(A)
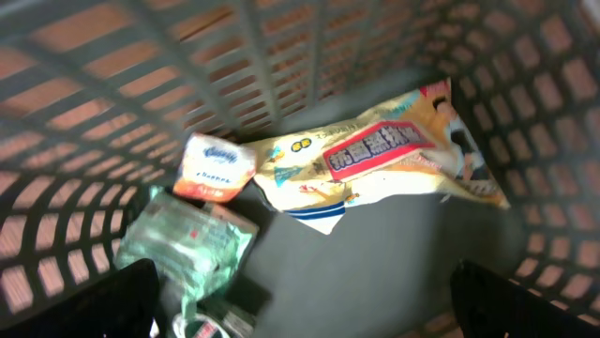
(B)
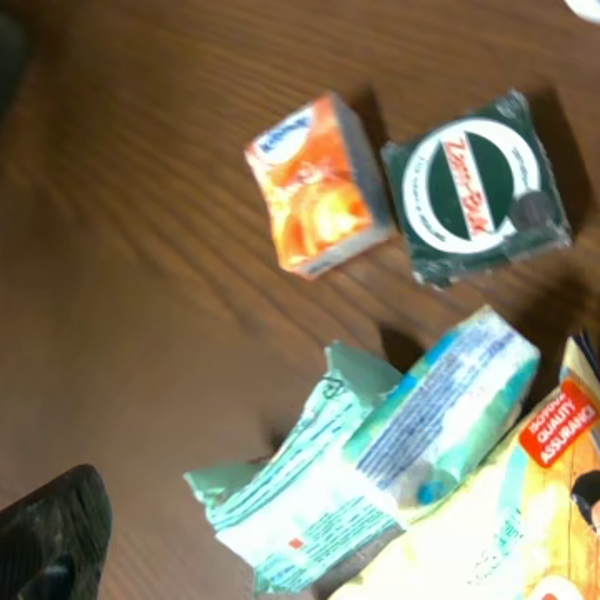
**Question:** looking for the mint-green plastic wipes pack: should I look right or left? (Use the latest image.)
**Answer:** right

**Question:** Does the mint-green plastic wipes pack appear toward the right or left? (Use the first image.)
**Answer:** left

